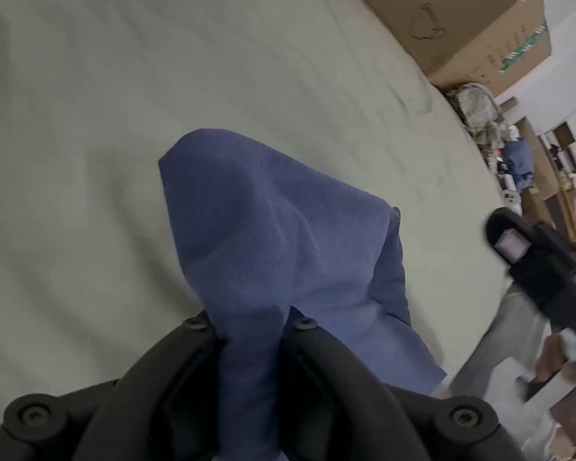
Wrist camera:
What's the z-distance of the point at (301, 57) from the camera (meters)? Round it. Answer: 0.31 m
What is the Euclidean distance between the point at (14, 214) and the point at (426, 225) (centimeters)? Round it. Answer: 41 cm
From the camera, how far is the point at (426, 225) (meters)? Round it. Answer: 0.34 m
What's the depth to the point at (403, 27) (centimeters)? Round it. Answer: 69 cm
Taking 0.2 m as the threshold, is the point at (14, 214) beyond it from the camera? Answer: Nope
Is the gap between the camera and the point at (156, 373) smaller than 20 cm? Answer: Yep
